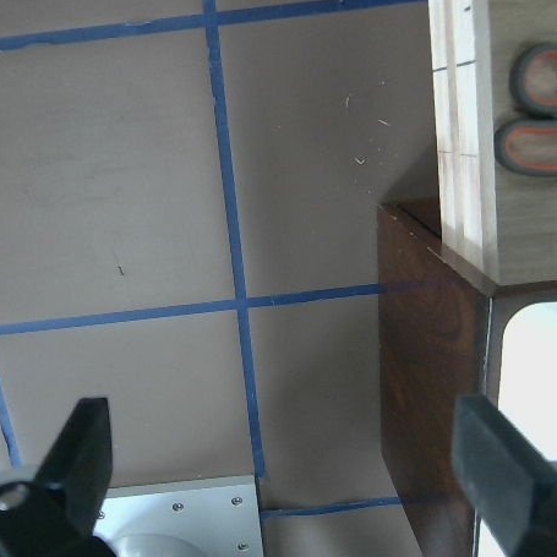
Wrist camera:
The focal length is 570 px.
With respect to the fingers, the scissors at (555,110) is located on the right.
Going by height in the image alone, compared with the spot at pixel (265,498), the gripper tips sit higher.
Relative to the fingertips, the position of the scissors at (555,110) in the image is higher.
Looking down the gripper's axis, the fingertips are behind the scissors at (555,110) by 7.9 inches.
